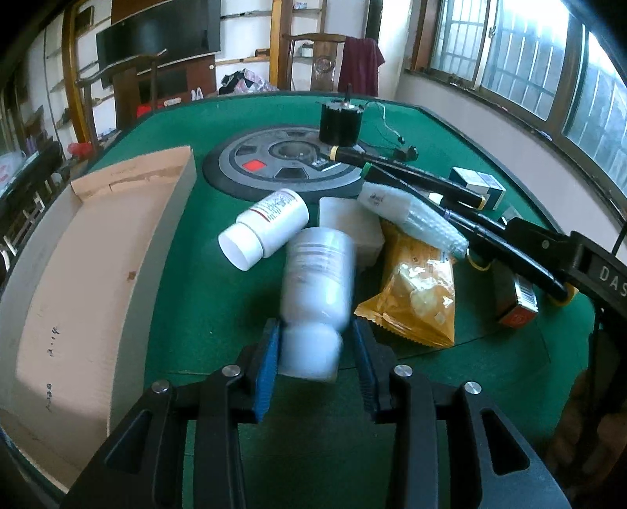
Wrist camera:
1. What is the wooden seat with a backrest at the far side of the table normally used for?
It is normally used for sitting on.
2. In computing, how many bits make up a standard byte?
Eight bits
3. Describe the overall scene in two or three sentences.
A black two-jawed gripper reaches over a green tabletop cluttered with white bottles, a shiny yellow packet, small boxes and a round grey disc. An open cardboard tray lies on the left. Behind the table are wooden chairs, shelves and a wall-mounted screen, with windows on the right.
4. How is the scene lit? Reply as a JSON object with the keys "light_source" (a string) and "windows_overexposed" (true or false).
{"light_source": "daylight from the windows on the right", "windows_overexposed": true}
5. Compare the depth of the white pill bottle at pixel (318, 280) and the white box at pixel (353, 219). Which is farther? Format: JSON
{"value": "white box"}
